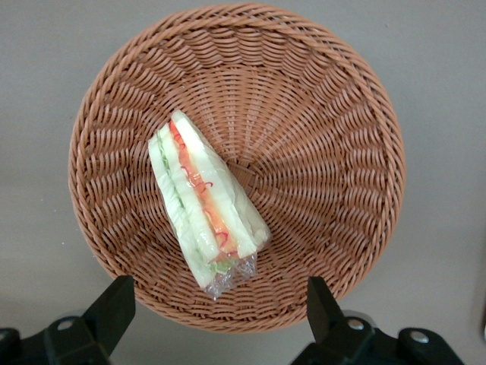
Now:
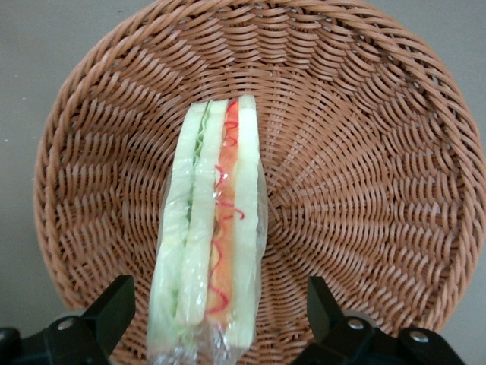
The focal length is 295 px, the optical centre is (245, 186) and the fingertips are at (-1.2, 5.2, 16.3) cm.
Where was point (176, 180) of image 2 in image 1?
[164, 190]
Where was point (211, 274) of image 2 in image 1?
[213, 228]
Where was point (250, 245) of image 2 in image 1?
[225, 197]
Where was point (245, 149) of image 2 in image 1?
[191, 145]
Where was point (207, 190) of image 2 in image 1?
[184, 183]
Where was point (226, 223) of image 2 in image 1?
[204, 194]
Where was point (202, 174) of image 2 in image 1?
[176, 177]
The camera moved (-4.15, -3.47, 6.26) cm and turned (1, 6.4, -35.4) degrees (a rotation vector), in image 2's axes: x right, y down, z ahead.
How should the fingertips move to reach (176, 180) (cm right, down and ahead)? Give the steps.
In image 1: (164, 190)
Lens distortion: small
With the camera's turn undone = (164, 190) rotated by (-1, -6.4, 35.4) degrees = (141, 136)
Shift in y = 136 - 180 = -44 px
Pixels from centre = 136 - 186 = -50 px
Depth = (focal length · move down - pixels from centre · move ahead) / shift = (295 · (-3.47) - (-50) · 6.26) / (-44) = (-1023.65 - (-313)) / (-44) = -710.65 / (-44) = 16.2 cm
Right of the camera = (x - centre x) · depth / focal length = (176 - 245) · 16.2 / 295 = -3.8 cm
Down from the camera = (y - centre y) · depth / focal length = (180 - 186) · 16.2 / 295 = -0.3 cm
From the fingertips = (right, down, depth) - fingertips = (-3.8, -0.3, 16.2) - (-1.2, 5.2, 16.3) = (-2.6, -5.5, -0.1) cm
Would closing now pinch that exact spot? no
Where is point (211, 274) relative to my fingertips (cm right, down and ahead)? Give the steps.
In image 1: (213, 228)
Lens distortion: small
With the camera's turn undone = (213, 228) rotated by (-1, -6.4, 35.4) degrees = (160, 197)
Shift in y = 197 - 274 = -77 px
Pixels from centre = 197 - 186 = 11 px
Depth = (focal length · move down - pixels from centre · move ahead) / shift = (295 · (-3.47) - 11 · 6.26) / (-77) = (-1023.65 - 68.86) / (-77) = -1092.51 / (-77) = 14.2 cm
Right of the camera = (x - centre x) · depth / focal length = (211 - 245) · 14.2 / 295 = -1.6 cm
Down from the camera = (y - centre y) · depth / focal length = (274 - 186) · 14.2 / 295 = 4.2 cm
From the fingertips = (right, down, depth) - fingertips = (-1.6, 4.2, 14.2) - (-1.2, 5.2, 16.3) = (-0.4, -1.0, -2.1) cm
Would closing now pinch that exact spot? maybe
